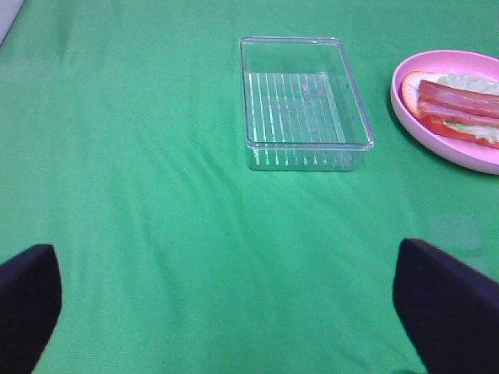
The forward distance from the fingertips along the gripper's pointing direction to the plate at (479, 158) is 0.321 m.
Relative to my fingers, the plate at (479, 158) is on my right.
